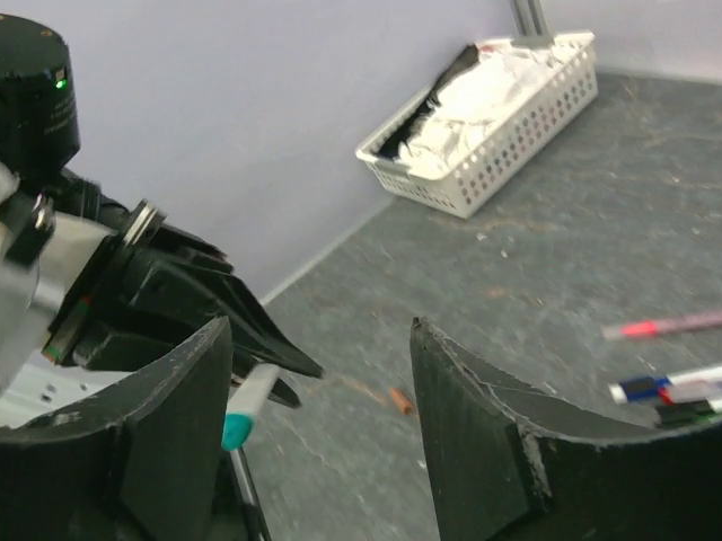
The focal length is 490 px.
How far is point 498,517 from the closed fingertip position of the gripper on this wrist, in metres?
0.083

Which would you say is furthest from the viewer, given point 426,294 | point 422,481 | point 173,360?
point 426,294

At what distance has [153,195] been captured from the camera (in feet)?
2.191

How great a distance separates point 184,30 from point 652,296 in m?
0.602

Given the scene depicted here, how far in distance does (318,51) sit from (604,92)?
0.398 m

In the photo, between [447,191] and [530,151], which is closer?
[447,191]

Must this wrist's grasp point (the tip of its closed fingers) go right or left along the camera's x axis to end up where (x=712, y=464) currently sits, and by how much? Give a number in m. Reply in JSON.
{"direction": "right", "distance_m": 0.039}

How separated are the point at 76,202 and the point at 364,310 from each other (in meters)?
0.421

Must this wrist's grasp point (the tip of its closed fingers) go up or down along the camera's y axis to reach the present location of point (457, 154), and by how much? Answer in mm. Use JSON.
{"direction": "up", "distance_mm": 163}

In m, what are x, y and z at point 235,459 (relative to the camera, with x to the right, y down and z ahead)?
(-0.146, 0.218, 0.552)

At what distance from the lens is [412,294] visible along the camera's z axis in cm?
59.7

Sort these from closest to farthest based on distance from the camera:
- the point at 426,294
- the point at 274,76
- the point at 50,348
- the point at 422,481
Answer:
the point at 50,348
the point at 422,481
the point at 426,294
the point at 274,76

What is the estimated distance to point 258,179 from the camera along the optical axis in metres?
0.727

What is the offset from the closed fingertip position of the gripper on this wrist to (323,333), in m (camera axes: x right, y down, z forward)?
(-0.038, 0.064, 0.479)

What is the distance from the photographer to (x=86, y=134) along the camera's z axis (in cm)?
59.7

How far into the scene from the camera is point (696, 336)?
0.409 m

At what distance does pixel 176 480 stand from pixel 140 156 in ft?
2.099

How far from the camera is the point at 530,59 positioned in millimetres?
675

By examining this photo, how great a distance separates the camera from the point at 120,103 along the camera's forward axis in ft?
1.972

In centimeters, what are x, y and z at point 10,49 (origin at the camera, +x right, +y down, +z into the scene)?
(-14.8, -9.4, 19.5)

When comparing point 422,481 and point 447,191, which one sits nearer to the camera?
point 422,481

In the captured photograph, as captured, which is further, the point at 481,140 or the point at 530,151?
the point at 530,151

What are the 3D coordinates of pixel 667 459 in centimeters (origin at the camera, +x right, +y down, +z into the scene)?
(2.6, 1.6, 4.4)

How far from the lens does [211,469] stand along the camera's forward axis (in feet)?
0.375

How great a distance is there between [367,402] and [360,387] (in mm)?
24

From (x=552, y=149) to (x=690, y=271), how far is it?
0.872 ft

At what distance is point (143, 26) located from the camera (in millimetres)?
578
